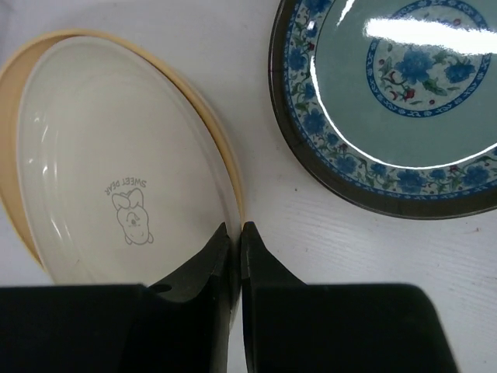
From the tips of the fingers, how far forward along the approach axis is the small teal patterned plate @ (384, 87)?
5.7 centimetres.
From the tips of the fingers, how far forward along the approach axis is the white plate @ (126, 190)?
3.8 centimetres.
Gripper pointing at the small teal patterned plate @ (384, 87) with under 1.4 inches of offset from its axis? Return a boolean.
False
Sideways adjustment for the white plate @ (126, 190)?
7.0 centimetres to the left.
